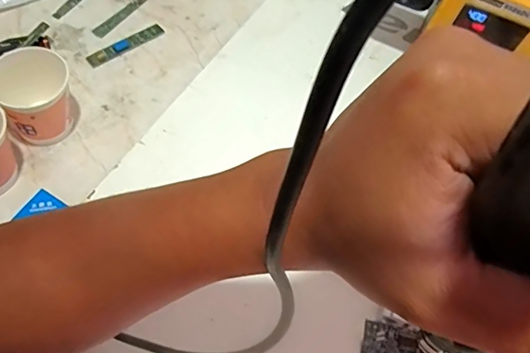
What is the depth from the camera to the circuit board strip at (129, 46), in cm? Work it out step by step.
Edges: (88, 63), (161, 28)
Real size parallel to the image plane ≈ 9.2 cm
Size in the image = sqrt((161 - 88)^2 + (63 - 28)^2) = 81 px
Focal length ≈ 480 px
Depth = focal length * real size / size in the image = 480 * 9.2 / 81 = 54.5 cm
